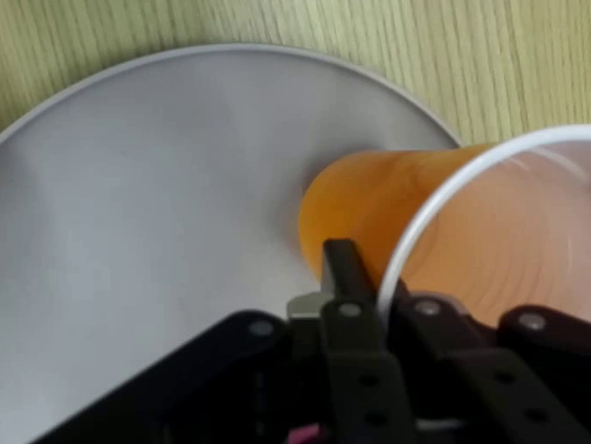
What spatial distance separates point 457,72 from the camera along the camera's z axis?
0.28 metres

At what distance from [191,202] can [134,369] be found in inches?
2.92

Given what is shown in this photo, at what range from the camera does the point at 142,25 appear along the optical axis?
8.99 inches

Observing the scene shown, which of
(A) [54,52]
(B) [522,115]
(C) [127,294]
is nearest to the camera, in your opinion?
(A) [54,52]

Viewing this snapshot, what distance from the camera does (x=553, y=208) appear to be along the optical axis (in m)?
0.20

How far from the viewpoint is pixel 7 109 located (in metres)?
0.22

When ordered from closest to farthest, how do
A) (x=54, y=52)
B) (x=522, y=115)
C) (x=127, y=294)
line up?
(x=54, y=52), (x=127, y=294), (x=522, y=115)

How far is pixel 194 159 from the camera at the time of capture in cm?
24.5

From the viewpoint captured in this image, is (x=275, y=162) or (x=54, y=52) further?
(x=275, y=162)

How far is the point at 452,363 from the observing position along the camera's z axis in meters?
0.11

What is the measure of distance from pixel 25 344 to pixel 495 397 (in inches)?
7.77

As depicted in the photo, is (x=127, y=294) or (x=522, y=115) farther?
(x=522, y=115)

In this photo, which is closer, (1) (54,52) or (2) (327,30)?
(1) (54,52)

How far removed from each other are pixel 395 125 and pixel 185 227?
0.10 m

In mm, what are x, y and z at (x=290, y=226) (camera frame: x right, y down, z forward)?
(-3, 2, 265)

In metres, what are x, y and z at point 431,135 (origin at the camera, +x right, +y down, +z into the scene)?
(0.057, -0.036, 0.276)

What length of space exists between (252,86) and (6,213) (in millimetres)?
104

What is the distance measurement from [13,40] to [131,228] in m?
0.08

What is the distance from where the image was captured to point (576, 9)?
0.940 feet

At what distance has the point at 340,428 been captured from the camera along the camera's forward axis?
0.291ft

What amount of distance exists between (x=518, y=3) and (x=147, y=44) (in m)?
0.16

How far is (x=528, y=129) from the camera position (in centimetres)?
29.4

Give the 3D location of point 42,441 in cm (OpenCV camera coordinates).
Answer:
(-3.7, 3.2, 9.0)
